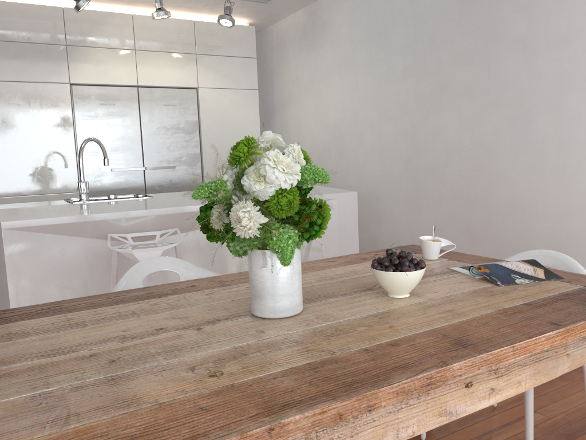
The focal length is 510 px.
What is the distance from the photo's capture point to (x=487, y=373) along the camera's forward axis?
1036 mm

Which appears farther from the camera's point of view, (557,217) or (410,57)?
(410,57)

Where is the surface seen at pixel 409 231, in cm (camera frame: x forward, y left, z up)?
(378, -87, -9)

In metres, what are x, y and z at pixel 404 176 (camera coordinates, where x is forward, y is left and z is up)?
(3.78, -0.83, 0.33)

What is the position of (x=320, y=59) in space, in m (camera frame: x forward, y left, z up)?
(4.58, -0.25, 1.45)

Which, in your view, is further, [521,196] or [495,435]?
[521,196]

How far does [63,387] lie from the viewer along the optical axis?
0.88 m

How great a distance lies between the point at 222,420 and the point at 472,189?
2.84 m

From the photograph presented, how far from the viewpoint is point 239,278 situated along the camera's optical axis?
165 centimetres

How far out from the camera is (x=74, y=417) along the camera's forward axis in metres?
0.77

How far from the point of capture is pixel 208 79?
16.0 ft

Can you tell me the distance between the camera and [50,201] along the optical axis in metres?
3.30

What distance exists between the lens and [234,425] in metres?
0.73

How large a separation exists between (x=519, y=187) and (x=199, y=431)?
2.70 m

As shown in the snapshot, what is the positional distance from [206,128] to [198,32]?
0.88 metres

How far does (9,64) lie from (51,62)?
0.31 meters

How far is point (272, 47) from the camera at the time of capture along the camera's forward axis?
5.32 m

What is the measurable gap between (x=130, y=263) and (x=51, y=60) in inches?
91.1

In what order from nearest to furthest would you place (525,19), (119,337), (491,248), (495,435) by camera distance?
(119,337), (495,435), (525,19), (491,248)

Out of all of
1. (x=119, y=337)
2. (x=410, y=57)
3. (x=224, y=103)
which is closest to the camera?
(x=119, y=337)

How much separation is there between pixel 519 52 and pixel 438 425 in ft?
8.26

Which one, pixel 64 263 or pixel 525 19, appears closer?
pixel 64 263

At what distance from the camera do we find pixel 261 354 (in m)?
0.99
